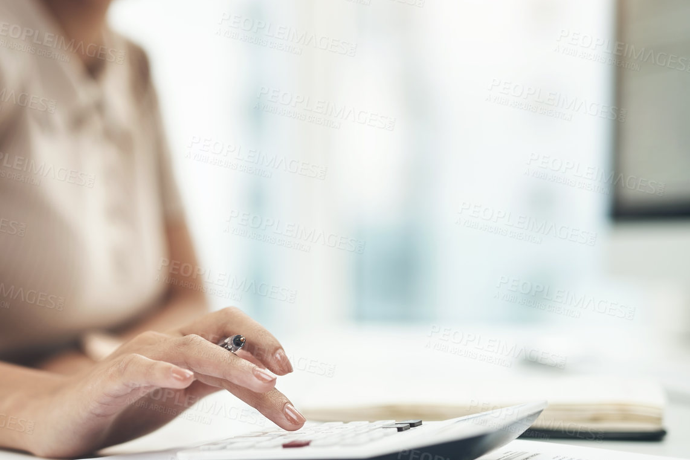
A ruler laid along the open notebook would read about 23 cm.
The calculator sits 49 cm from the camera.
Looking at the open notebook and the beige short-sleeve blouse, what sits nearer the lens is the open notebook.
